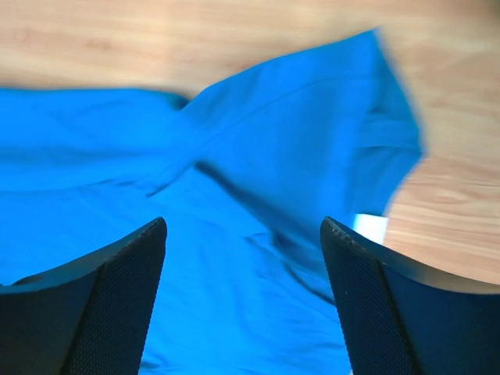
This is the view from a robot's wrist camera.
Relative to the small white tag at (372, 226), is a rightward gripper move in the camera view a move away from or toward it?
Toward
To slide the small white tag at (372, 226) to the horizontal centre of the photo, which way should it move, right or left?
Left
